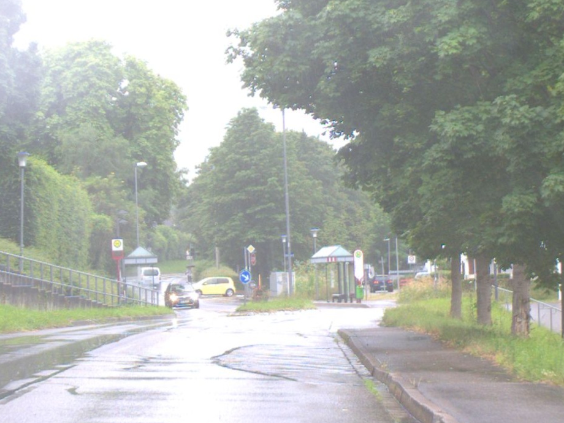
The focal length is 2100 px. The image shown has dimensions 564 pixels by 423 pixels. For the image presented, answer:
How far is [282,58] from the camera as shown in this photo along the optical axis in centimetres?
3241

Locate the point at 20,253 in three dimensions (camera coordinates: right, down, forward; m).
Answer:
(-8.35, 1.34, 66.77)

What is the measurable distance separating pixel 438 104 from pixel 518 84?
1.27 metres

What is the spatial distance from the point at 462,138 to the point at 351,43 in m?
2.93

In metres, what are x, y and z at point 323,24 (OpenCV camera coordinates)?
(0.63, -2.81, 31.78)

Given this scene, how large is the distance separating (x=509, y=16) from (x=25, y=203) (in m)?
47.6

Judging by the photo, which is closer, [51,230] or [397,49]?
[397,49]

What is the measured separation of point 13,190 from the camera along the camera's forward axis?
78946 mm

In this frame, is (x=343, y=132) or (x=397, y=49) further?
(x=343, y=132)

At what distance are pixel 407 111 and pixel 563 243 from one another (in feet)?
9.78

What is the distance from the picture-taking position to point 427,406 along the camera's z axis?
1825 centimetres

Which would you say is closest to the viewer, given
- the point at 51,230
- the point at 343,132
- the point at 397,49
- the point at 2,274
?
the point at 397,49

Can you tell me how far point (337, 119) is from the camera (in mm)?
33348

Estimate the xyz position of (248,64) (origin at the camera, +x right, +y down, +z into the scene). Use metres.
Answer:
(-0.55, -2.40, 34.59)

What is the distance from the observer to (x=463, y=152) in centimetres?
2939

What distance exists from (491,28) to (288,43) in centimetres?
373

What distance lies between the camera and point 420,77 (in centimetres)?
3036

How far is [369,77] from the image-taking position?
31267 mm

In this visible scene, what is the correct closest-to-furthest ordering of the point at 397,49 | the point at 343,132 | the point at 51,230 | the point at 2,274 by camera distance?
the point at 397,49 < the point at 343,132 < the point at 2,274 < the point at 51,230

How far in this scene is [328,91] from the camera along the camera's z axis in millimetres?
32977

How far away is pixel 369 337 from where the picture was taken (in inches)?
1398

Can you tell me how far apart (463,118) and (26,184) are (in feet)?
167
